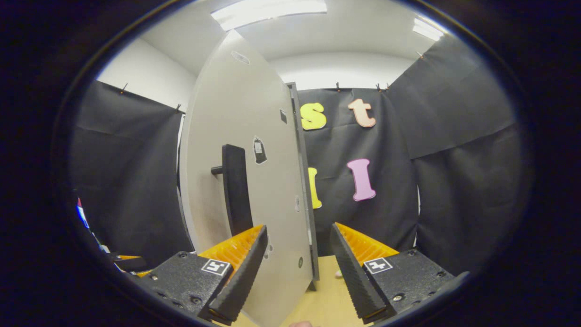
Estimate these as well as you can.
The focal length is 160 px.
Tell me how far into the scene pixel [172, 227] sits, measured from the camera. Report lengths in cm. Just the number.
80.4
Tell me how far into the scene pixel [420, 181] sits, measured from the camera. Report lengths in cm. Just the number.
77.9
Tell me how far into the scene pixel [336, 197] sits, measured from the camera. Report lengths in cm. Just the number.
94.5
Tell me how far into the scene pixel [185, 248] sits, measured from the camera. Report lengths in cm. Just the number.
83.5
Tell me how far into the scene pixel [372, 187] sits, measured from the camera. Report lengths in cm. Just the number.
90.3
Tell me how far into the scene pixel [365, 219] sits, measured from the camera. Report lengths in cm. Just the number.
88.0
